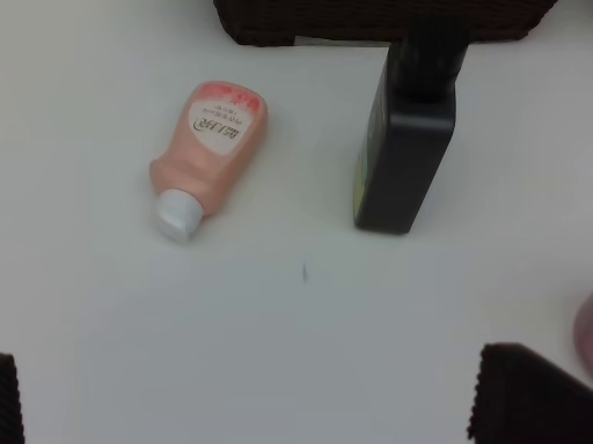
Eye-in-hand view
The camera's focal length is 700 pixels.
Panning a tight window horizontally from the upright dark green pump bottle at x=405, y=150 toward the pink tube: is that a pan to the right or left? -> left
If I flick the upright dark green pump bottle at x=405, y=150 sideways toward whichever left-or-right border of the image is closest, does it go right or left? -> right
